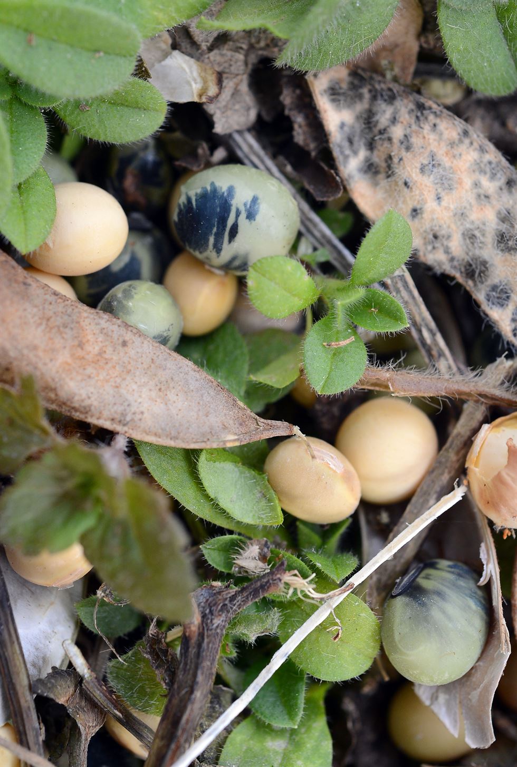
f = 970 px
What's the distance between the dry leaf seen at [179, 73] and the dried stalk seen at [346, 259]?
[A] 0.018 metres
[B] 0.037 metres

A

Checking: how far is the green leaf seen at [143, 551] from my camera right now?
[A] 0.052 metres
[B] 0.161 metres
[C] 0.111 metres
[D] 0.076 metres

A

